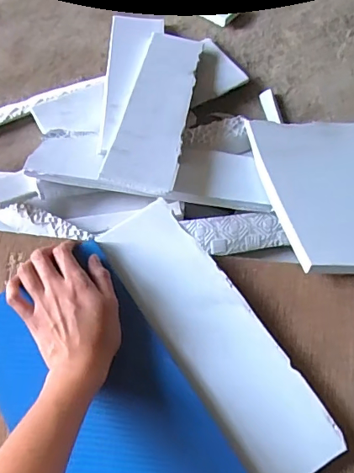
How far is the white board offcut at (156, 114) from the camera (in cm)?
58.3
